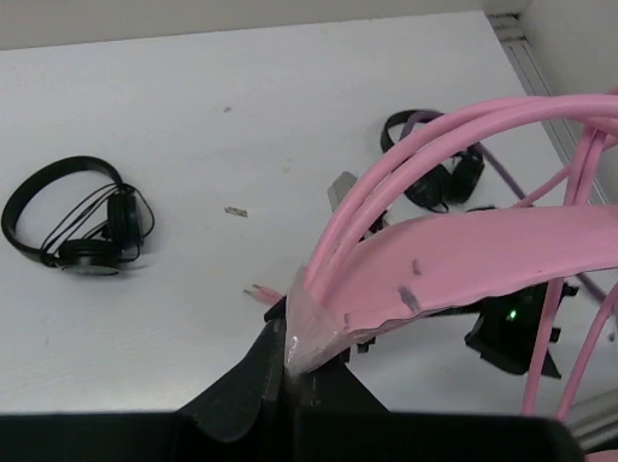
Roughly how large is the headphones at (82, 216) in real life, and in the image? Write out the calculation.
True size ≈ 13.5 cm
Edges: (41, 261), (120, 177)
Apparent size = √((120 − 41)² + (261 − 177)²) = 115 px
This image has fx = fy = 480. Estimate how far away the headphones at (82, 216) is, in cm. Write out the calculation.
Distance = focal length × true size ÷ apparent size = 480 × 13.5 ÷ 115 = 56.3 cm
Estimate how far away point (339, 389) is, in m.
0.09
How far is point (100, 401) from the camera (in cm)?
53.2
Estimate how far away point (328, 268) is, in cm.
11.1
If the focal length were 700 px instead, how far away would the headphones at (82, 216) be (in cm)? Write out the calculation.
Distance = focal length × true size ÷ apparent size = 700 × 13.5 ÷ 115 = 82.2 cm
